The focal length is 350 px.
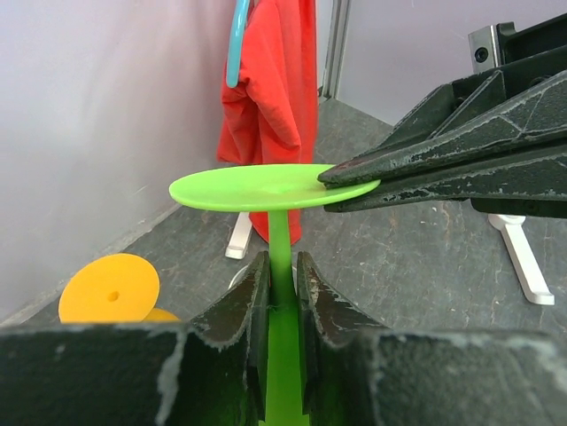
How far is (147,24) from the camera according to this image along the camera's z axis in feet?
1.447

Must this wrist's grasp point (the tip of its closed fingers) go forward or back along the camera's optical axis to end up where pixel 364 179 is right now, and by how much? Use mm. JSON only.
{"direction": "back", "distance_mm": 37}

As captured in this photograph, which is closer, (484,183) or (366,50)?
(484,183)

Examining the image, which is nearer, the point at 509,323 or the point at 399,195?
the point at 399,195

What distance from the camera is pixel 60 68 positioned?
0.391m

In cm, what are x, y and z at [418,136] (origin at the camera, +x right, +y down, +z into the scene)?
(5.1, -3.0, 13.7)

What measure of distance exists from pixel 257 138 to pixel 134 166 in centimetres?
21.5

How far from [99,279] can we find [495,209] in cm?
28.4

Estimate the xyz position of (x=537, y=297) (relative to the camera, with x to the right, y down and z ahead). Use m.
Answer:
(0.401, 0.137, 0.551)

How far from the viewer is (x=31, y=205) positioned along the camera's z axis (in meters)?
0.449

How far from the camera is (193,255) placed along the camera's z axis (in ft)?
1.985

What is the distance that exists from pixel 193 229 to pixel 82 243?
7.06 inches

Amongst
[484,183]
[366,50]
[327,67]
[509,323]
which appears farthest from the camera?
[327,67]

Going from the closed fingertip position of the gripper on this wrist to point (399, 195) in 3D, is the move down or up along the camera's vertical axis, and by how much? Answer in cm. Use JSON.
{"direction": "up", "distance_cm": 2.4}

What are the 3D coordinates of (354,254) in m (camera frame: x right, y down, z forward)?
(0.117, 0.074, 0.617)

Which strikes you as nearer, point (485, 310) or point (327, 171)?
point (327, 171)

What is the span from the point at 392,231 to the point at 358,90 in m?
0.439

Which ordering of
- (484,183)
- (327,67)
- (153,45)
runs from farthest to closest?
(327,67) > (153,45) > (484,183)

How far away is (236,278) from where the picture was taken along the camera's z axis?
0.580m

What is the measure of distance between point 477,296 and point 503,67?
537 mm

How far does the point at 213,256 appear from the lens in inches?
23.78

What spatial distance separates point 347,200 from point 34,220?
0.501 metres

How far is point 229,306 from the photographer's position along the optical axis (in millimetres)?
87

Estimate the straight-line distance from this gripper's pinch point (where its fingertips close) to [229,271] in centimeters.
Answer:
45.6

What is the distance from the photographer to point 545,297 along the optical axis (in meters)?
0.547

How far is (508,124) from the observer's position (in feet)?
0.316

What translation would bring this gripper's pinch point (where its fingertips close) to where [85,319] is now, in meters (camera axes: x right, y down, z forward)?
(-0.151, 0.061, 0.110)
